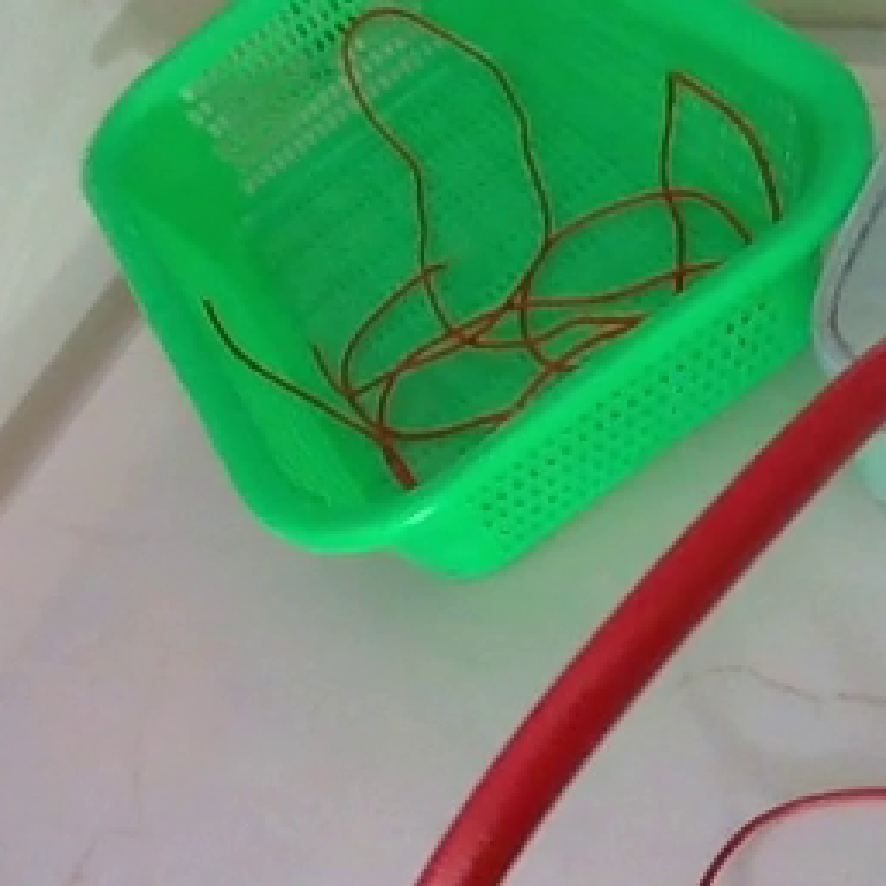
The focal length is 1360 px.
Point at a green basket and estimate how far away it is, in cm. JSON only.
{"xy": [277, 232], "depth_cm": 74.2}
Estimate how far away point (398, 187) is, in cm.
71.2
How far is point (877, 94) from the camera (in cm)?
61.0
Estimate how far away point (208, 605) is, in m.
0.625
